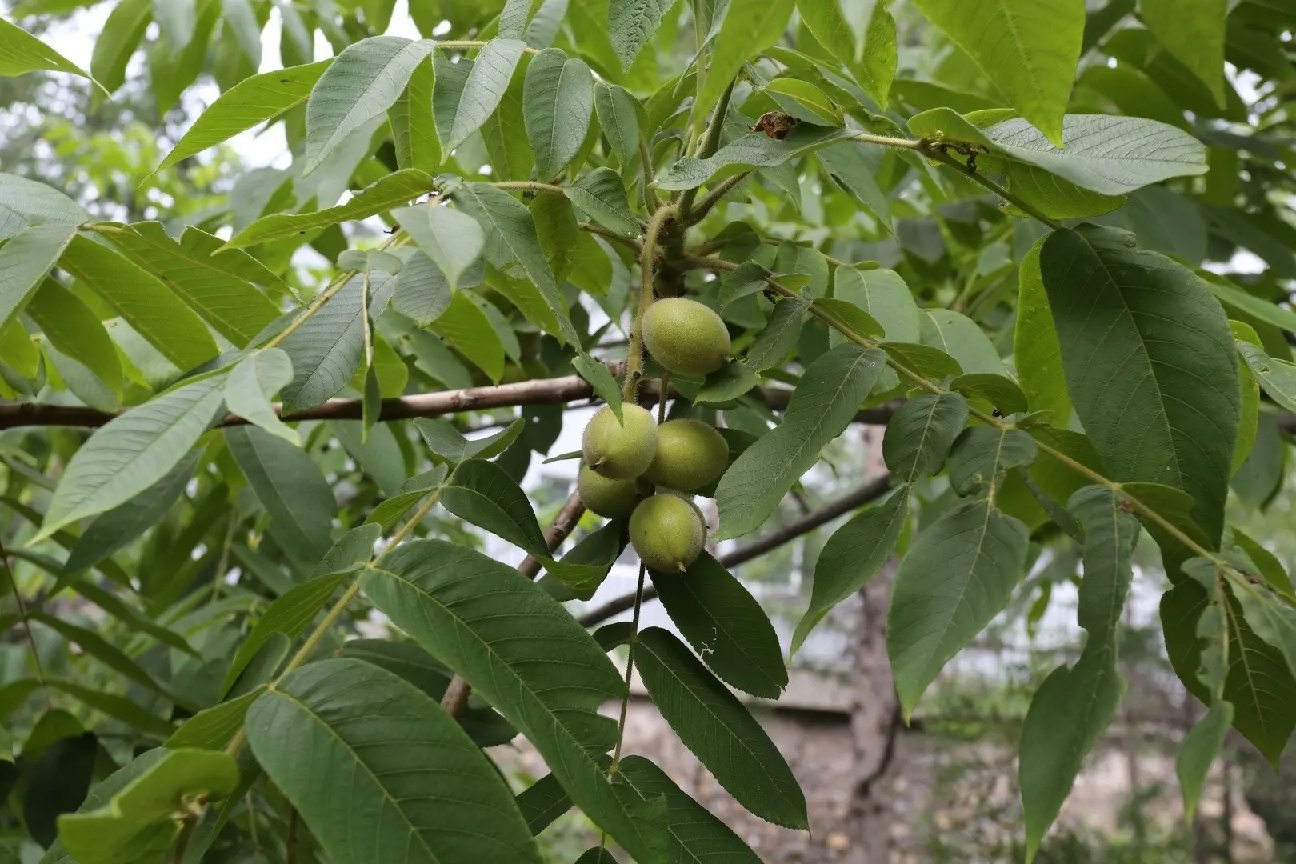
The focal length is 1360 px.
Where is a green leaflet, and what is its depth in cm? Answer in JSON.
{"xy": [1146, 366], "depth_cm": 57.8}
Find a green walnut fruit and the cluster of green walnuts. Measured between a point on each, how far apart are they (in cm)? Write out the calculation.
Green walnut fruit: at (686, 337), depth: about 64.4 cm
Cluster of green walnuts: at (662, 450), depth: about 64.5 cm
Gap across the image: about 5.4 cm
Depth gap = 64.5 - 64.4 = 0.1 cm
Total distance = sqrt(gap across the image^2 + depth gap^2) = sqrt(5.4^2 + 0.1^2) = 5.4 cm
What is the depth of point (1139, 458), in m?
0.57
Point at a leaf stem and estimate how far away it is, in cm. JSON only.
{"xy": [629, 667], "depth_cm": 64.8}
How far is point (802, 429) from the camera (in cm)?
61.3
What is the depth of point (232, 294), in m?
0.69
